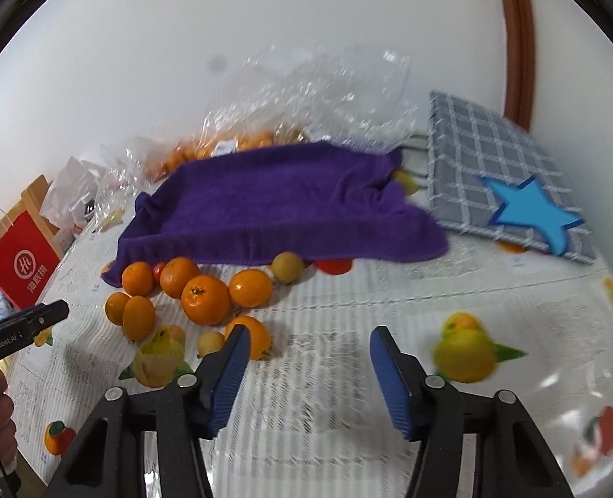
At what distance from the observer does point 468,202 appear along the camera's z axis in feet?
0.812

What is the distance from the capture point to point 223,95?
44.1cm

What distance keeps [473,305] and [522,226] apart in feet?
0.395

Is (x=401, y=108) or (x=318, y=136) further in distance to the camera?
(x=318, y=136)

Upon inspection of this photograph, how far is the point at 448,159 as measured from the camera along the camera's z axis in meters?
0.299

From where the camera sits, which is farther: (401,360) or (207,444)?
(207,444)

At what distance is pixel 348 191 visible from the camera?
12.10 inches

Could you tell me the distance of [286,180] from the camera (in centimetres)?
35.9

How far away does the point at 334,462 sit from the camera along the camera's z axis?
4.52 inches

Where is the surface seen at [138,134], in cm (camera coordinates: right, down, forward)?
(-44.7, -31.3, 53.5)

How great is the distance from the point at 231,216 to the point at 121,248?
146 millimetres

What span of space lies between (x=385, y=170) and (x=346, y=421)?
26.4 cm

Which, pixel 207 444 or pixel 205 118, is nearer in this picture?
pixel 207 444

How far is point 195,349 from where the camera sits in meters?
0.187

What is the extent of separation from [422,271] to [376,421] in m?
0.134

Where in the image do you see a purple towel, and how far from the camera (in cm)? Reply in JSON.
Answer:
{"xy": [271, 205], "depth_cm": 31.5}

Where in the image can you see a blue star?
[531, 208]

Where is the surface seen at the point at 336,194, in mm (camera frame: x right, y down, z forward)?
(36, -66, 304)

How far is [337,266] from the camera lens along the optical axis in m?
0.235
